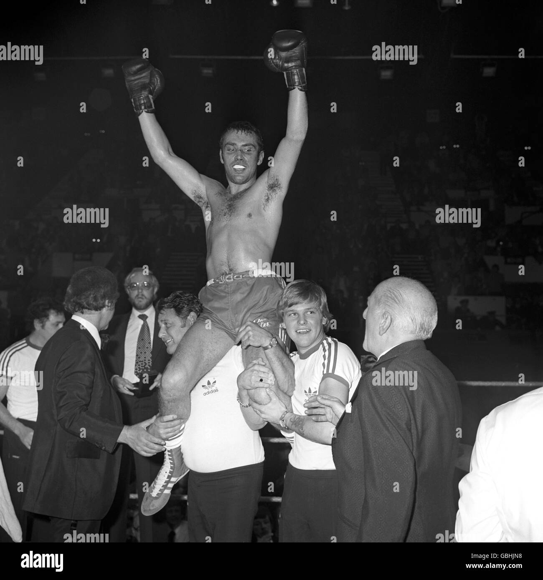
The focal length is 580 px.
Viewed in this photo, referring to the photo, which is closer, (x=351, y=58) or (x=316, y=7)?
(x=316, y=7)

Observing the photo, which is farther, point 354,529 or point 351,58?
point 351,58

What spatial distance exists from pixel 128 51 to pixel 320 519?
6426 millimetres

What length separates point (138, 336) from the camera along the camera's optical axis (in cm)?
347

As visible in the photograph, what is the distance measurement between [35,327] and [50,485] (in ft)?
3.67

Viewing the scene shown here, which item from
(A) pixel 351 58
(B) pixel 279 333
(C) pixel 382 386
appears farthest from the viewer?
(A) pixel 351 58

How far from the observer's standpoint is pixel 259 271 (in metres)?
2.63

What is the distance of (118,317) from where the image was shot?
11.9 ft

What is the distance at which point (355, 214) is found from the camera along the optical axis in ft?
32.0

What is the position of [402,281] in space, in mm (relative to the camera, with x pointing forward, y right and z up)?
(1877, 421, 29)

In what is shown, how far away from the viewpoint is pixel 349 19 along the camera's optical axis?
783 cm

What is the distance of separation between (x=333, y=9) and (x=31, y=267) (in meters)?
5.32

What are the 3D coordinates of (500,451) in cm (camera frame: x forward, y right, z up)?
(126, 49, -35)

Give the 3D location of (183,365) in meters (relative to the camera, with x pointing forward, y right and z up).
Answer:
(2.37, -0.36, -0.31)

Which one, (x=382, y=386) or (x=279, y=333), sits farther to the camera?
(x=279, y=333)

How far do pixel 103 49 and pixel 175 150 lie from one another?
95.2 inches

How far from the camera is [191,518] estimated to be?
2.28 meters

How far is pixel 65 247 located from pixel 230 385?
663 centimetres

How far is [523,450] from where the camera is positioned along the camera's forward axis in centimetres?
124

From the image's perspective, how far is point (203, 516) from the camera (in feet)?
7.40

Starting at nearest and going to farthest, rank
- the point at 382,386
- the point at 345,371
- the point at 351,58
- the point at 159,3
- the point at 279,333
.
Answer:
1. the point at 382,386
2. the point at 345,371
3. the point at 279,333
4. the point at 159,3
5. the point at 351,58

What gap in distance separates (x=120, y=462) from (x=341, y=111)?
33.5 ft

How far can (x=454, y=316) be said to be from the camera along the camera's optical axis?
24.7ft
